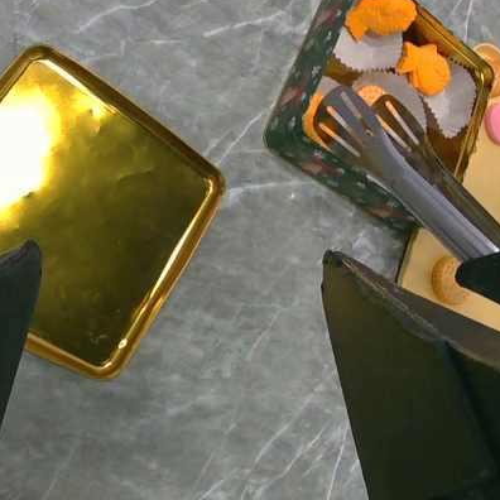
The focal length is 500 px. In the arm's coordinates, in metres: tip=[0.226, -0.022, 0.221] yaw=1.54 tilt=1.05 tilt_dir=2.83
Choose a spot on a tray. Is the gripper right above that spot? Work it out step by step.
Tray: pixel (56, 162)
Where the gripper would land: (60, 254)
Offset right in the image ≈ -0.006 m
Offset up in the image ≈ 0.063 m
Image right, in the arm's axes = (cos(yaw), sin(yaw)) = (cos(1.54), sin(1.54)) = (0.031, 1.000)
Image up, in the arm's axes = (-sin(yaw), cos(yaw)) = (-1.000, 0.031)
Move = offset right * image right + offset up * image up = -0.006 * (0.031, 1.000) + 0.063 * (-1.000, 0.031) = (-0.063, -0.004) m
Target = tip + move = (0.226, -0.022) + (-0.063, -0.004) = (0.163, -0.026) m
Length of the move = sqrt((-0.063)^2 + (-0.004)^2) = 0.063 m
Lined up (within 0.02 m)? 0.063 >= 0.02, so no
